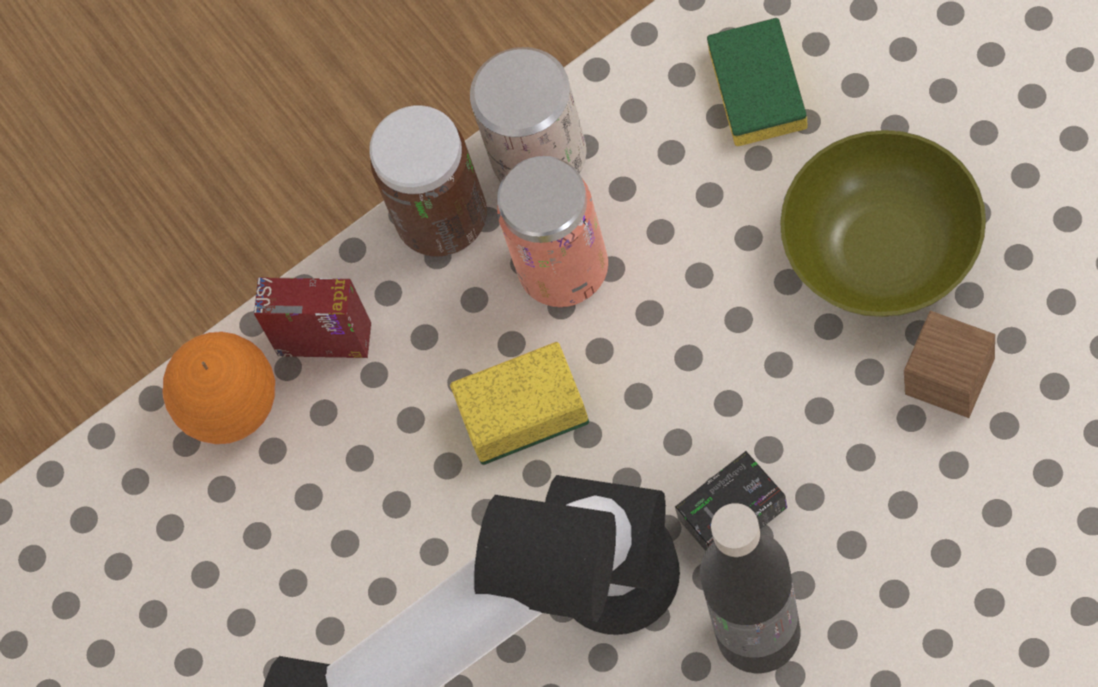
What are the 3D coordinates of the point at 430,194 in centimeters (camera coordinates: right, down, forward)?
(-8.6, -10.8, 208.5)

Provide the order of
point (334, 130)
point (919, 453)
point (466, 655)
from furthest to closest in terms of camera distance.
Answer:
point (334, 130) > point (919, 453) > point (466, 655)

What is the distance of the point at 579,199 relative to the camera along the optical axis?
204.2 centimetres

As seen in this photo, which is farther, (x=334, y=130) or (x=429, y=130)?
(x=334, y=130)

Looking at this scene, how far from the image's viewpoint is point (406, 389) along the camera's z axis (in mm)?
2143

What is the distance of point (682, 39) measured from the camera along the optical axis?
222.7cm

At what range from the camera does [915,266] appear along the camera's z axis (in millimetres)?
2122

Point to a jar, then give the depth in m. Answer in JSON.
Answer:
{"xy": [427, 180], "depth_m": 2.070}

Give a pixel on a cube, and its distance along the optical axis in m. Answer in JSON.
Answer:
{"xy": [950, 364], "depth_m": 2.040}

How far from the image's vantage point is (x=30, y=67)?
3.344m

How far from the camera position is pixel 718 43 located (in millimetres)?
2193

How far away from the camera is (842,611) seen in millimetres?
2032

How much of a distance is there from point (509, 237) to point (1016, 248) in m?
0.379

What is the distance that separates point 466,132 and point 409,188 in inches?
45.96

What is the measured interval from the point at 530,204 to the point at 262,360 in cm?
23.5

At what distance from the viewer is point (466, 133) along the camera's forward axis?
3.234 meters

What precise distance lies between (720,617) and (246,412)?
399 millimetres

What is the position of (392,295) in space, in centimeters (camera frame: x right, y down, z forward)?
(-11.9, -3.6, 217.4)

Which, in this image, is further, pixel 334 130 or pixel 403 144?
pixel 334 130
